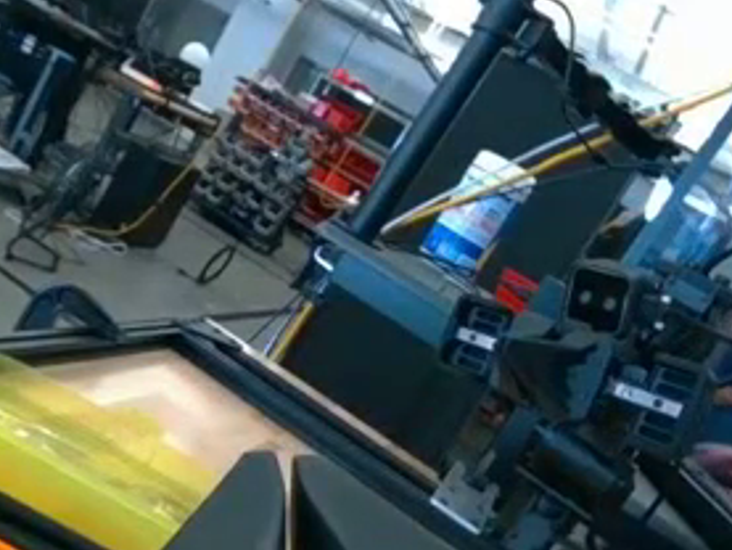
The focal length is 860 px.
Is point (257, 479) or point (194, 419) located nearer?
point (257, 479)

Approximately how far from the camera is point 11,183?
116.32 inches

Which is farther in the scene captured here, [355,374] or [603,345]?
[355,374]

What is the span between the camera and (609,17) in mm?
3948

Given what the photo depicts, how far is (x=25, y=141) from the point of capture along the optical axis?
9.940 feet

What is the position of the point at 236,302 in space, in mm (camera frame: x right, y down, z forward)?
(-479, 101, 3111)

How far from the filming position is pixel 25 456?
0.35 metres

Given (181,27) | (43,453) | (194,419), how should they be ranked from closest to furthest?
1. (43,453)
2. (194,419)
3. (181,27)

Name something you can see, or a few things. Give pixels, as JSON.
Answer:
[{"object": "black pen", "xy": [48, 527]}]

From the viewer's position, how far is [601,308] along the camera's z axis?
1.906ft

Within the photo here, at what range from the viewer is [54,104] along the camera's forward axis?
3.03 m

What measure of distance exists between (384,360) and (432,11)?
3426 mm

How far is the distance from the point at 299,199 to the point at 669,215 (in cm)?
312.0

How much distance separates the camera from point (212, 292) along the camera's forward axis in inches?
121.00

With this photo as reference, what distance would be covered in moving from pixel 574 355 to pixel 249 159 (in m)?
3.14

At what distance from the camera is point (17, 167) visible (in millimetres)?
2987

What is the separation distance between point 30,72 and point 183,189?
72.0cm

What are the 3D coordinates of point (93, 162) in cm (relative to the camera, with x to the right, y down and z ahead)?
(-98.3, -41.0, 301.1)
